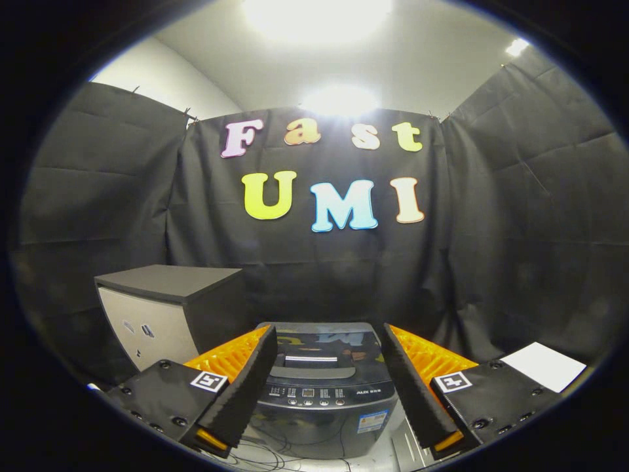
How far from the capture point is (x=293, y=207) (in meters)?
1.18

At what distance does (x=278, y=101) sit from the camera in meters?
1.91

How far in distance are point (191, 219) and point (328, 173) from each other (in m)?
0.84

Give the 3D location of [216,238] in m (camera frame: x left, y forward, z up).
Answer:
(0.558, 1.132, -0.014)

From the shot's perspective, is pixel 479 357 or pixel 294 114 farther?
pixel 294 114

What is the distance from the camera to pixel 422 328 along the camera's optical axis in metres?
1.03

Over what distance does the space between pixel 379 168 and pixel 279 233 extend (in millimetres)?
708

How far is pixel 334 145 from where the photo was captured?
1189 millimetres

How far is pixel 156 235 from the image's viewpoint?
964 mm

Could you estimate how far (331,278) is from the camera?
109.7 centimetres

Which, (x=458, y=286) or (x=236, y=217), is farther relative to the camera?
(x=236, y=217)

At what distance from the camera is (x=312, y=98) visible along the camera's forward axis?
6.083 feet

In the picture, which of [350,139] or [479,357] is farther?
[350,139]

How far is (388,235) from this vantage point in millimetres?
1095

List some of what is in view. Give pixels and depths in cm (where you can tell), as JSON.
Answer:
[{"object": "grey cabinet", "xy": [171, 311], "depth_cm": 32.7}, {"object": "white sheet", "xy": [542, 366]}, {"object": "small dark top-loading washing machine", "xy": [325, 387], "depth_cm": 33.2}]

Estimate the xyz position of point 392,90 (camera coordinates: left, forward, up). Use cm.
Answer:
(-71.1, 155.0, 167.8)

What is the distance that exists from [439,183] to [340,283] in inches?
34.91

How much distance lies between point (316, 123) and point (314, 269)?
3.447 feet
